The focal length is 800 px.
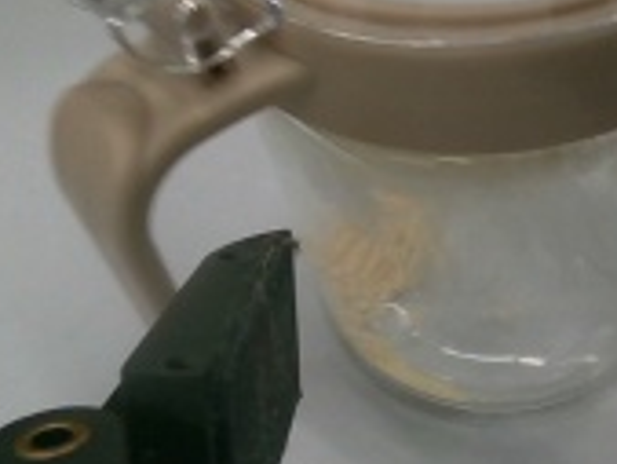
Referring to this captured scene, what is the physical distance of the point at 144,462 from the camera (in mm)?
71

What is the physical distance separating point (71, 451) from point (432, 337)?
0.112 metres

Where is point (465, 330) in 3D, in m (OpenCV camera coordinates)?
(0.034, 0.021, 0.167)

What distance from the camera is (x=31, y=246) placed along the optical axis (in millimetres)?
212

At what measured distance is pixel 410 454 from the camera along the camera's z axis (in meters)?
0.156

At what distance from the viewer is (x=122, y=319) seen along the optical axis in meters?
0.192

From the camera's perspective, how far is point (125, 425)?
0.230 feet

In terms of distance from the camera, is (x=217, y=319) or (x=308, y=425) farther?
(x=308, y=425)

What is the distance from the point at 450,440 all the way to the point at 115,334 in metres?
0.082

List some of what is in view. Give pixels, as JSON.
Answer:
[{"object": "jar", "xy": [487, 89]}]

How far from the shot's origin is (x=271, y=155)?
0.210 m

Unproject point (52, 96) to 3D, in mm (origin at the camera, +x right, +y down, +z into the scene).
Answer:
(-72, -39, 245)

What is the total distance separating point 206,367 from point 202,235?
13.2 cm

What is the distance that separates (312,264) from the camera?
0.189 m

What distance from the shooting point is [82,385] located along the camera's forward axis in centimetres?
18.4

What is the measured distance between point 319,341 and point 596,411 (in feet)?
0.201
